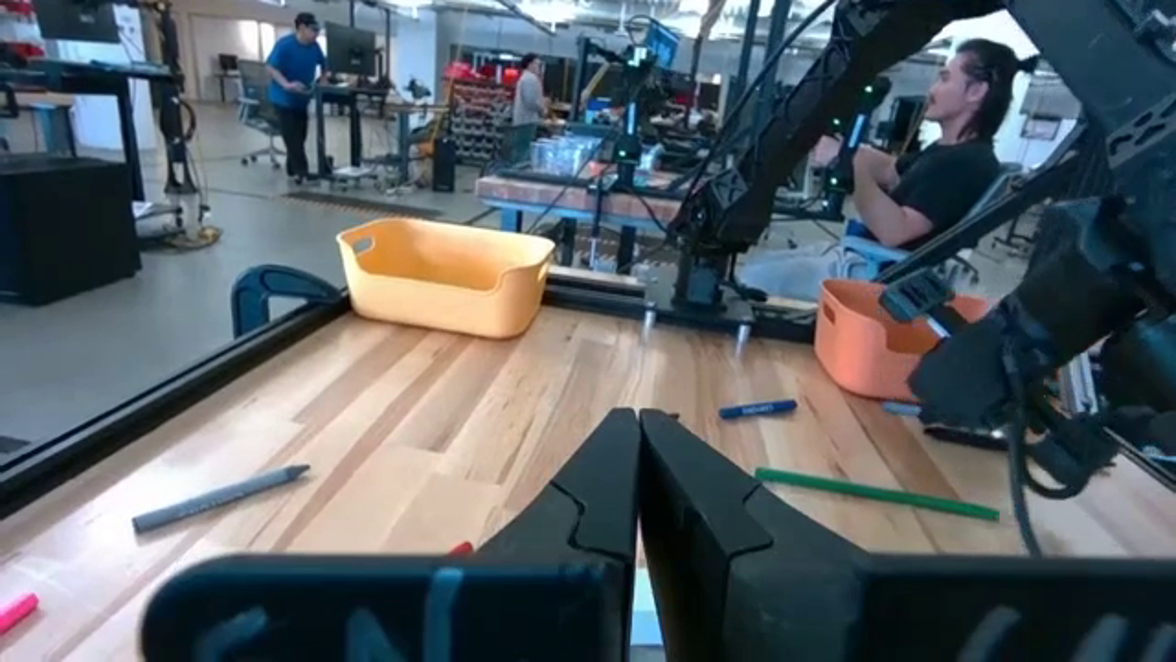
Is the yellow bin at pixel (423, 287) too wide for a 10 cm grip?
Yep
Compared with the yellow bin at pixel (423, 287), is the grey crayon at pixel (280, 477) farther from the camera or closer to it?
Closer
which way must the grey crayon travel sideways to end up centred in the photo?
Right
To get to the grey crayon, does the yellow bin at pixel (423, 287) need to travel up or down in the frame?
Down
